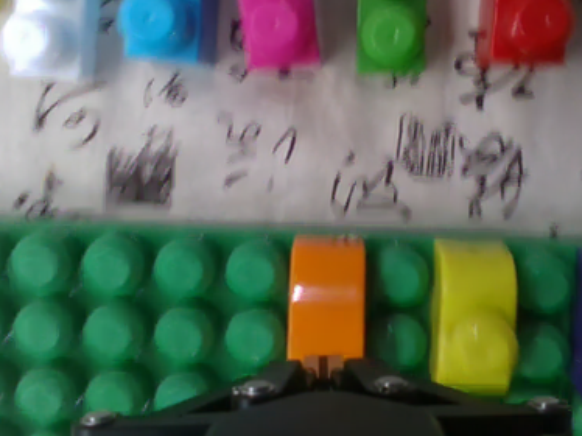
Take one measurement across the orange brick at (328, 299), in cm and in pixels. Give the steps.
Physical size ≈ 3.2 cm
Edge pixels: (287, 298), (364, 300)
Apparent size = sqrt((364 - 287)^2 + (300 - 298)^2) = 77 px
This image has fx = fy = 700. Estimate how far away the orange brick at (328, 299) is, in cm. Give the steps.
Distance = focal length * physical size / apparent size = 700 * 3.2 / 77 = 29.1 cm
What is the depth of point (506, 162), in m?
0.336
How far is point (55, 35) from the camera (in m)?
0.301
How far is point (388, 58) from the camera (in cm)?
29.7
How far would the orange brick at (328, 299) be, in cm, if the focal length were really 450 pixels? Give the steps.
Distance = focal length * physical size / apparent size = 450 * 3.2 / 77 = 18.7 cm
